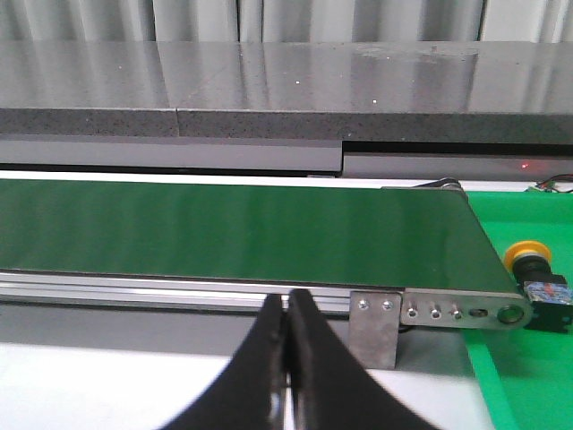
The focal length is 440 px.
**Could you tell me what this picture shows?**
It shows a dark green conveyor belt with a metal frame, with a bright green surface and a black device with an orange-yellow top on the right, and a grey stone-like ledge behind.

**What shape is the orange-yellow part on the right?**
Round

**in the picture how much farther away the surface at column 471, row 170 is than the surface at column 176, row 371**
27.4 centimeters.

**Compare the depth of the surface at column 285, row 146 and the point located at column 533, row 270; which is closer to the camera?**
The point located at column 533, row 270.

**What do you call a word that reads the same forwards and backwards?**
It is called a palindrome.

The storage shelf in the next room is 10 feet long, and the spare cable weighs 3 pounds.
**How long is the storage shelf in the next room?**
The storage shelf is 10 feet long.

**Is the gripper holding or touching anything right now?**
No, the gripper doesn't appear to be holding or touching anything.

**Can you tell how far the green conveyor belt located at column 234, row 233 is from the camera?**
35.3 centimeters.

**The point located at column 375, row 336 is it farther from camera than the surface at column 331, row 386? Return a boolean.**
True

